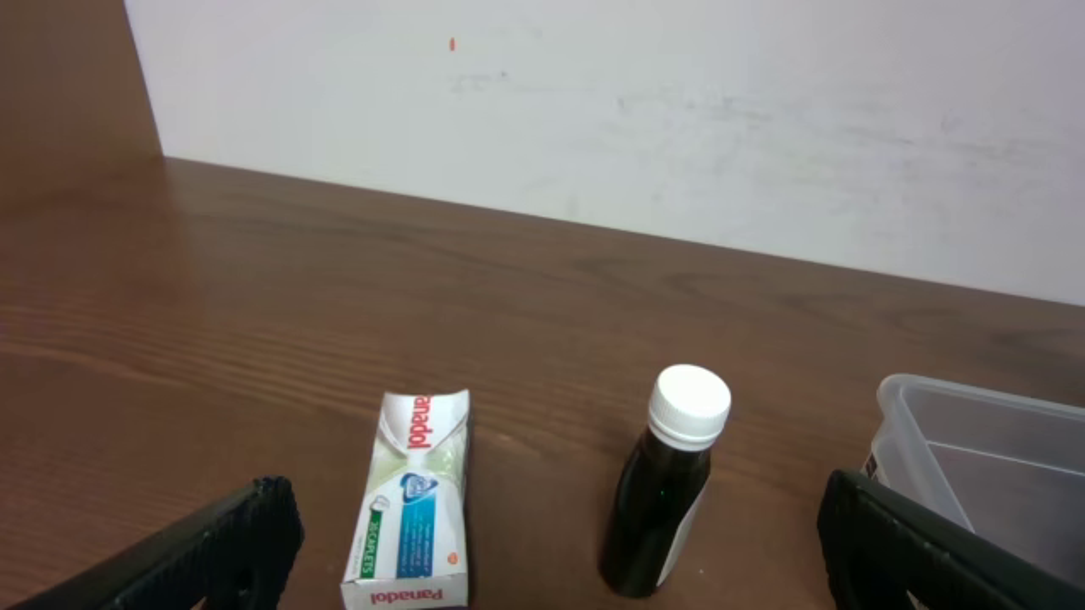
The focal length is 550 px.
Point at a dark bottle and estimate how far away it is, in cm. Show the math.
Location: (665, 475)
Opposite edges: (624, 468), (700, 495)
Apparent span = √((700 - 624)² + (495 - 468)²) = 81 px
True span ≈ 3.3 cm
Depth = focal length · true span / apparent span = 550 · 3.3 / 81 = 22.4 cm
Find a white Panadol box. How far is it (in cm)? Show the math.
Location: (409, 551)
Opposite edges: (364, 499), (464, 500)
Apparent span = √((464 - 364)² + (500 - 499)²) = 100 px
True span ≈ 4.6 cm
Depth = focal length · true span / apparent span = 550 · 4.6 / 100 = 25.3 cm
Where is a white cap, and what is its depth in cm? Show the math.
Location: (690, 395)
Opposite edges: (675, 448), (701, 368)
Apparent span = √((701 - 675)² + (448 - 368)²) = 84 px
True span ≈ 3.5 cm
Depth = focal length · true span / apparent span = 550 · 3.5 / 84 = 22.9 cm
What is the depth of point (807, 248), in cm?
60.3
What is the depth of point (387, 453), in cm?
27.6
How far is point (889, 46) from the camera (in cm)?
50.1
